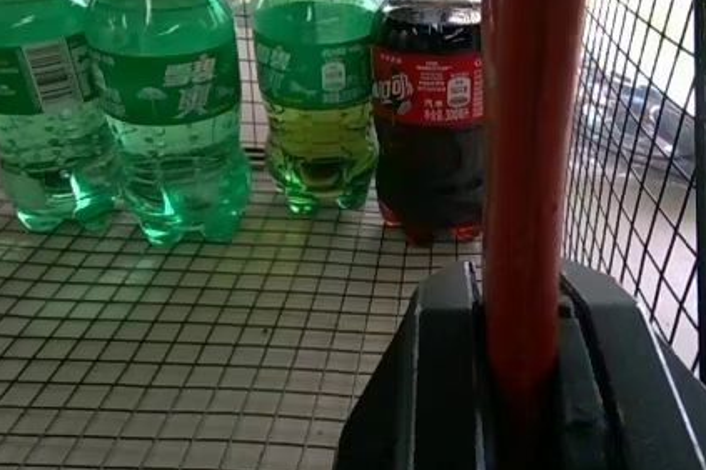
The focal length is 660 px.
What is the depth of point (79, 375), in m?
0.246
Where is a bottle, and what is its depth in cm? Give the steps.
Location: (162, 22)
Endpoints: (94, 67), (236, 51)
Size in pixels = √((236 − 94)² + (67 − 51)²) = 143 px
Physical size ≈ 5.9 cm
Distance = focal length × physical size ÷ size in pixels = 660 × 5.9 ÷ 143 = 27.2 cm
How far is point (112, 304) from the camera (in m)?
0.286
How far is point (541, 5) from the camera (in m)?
0.058
